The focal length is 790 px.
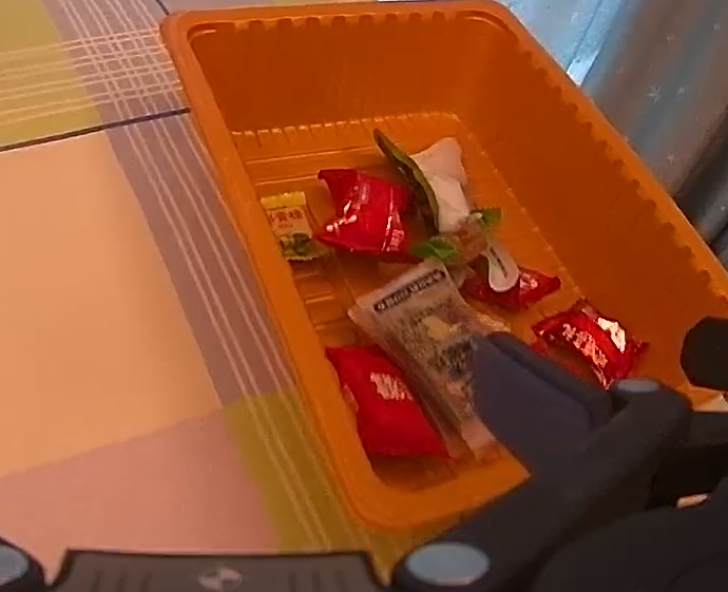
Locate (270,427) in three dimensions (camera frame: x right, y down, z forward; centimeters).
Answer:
(-3.7, 5.5, 32.3)

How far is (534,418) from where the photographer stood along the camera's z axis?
12.1 cm

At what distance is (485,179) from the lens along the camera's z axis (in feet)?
1.473

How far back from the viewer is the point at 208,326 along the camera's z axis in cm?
34.4

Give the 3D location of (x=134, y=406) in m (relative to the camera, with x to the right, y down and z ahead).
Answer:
(-0.091, 0.047, 0.310)

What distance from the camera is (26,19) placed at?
432 mm

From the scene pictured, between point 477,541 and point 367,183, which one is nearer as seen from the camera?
point 477,541

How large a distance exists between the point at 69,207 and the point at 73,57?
0.118m

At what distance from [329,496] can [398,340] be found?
2.79 inches

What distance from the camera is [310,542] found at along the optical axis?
297 millimetres

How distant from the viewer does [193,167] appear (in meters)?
0.398

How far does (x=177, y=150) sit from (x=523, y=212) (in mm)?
194

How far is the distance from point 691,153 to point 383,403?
1.127 meters

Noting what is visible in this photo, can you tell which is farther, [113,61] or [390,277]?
[113,61]

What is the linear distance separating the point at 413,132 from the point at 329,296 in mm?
137

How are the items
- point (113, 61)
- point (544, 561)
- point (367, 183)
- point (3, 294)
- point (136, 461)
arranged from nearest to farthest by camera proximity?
point (544, 561)
point (136, 461)
point (3, 294)
point (367, 183)
point (113, 61)

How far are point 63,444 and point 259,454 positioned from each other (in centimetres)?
7.7

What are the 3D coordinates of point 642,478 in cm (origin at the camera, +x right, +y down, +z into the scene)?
(3.3, 2.2, 8.7)

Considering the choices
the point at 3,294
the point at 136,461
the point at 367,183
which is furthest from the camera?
the point at 367,183

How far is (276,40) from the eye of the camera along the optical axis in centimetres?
39.4

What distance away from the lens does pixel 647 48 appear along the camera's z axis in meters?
1.179

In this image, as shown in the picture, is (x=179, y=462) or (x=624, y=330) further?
(x=624, y=330)

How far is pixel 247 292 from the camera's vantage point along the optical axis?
0.360 meters
